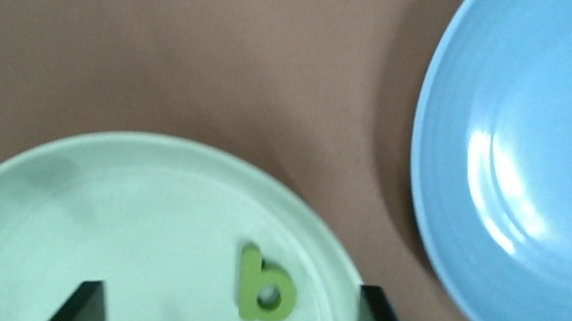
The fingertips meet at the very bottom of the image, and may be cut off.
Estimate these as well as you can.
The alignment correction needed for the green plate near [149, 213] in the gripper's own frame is 0.036 m left and 0.026 m up.
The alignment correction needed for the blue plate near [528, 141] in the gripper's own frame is 0.118 m right and 0.057 m up.
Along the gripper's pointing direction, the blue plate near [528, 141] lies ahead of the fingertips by 0.029 m.
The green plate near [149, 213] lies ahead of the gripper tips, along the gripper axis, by 0.033 m.
